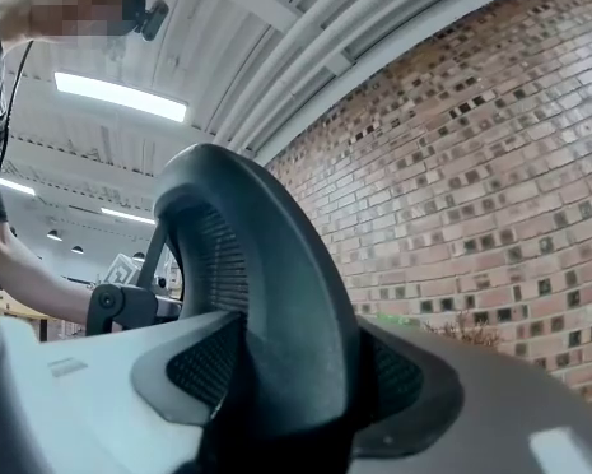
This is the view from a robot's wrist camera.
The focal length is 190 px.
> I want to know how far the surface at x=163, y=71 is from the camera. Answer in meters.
1.821 meters
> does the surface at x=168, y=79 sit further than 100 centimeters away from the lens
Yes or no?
yes
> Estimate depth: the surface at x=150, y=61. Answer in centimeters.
160.4 centimeters
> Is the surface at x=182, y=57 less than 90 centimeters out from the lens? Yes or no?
no
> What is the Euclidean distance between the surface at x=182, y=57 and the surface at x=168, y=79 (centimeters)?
44.4 centimeters
